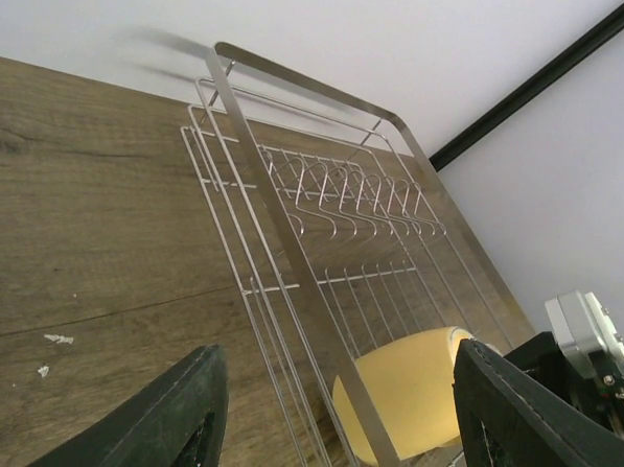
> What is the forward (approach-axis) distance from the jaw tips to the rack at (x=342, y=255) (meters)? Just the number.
0.346
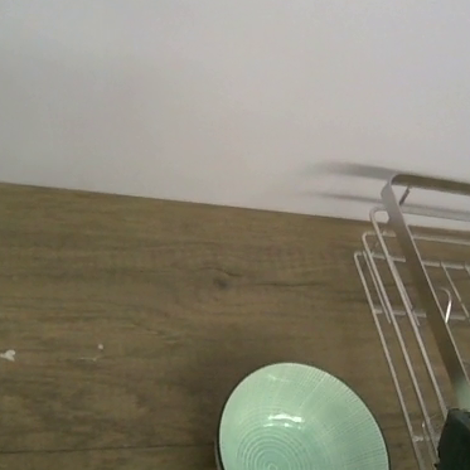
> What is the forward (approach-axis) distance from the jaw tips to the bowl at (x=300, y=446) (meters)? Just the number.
0.185
